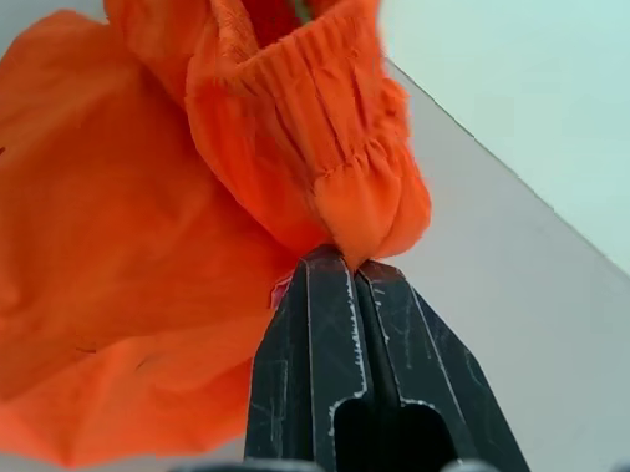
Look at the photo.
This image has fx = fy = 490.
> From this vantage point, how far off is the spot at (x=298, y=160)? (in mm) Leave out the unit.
85
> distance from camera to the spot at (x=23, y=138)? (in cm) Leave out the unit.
22.0
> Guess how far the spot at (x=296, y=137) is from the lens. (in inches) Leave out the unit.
3.3
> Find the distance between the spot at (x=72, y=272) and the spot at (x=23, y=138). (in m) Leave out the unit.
0.069
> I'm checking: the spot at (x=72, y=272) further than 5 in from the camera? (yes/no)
yes
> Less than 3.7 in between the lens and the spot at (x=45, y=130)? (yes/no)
no
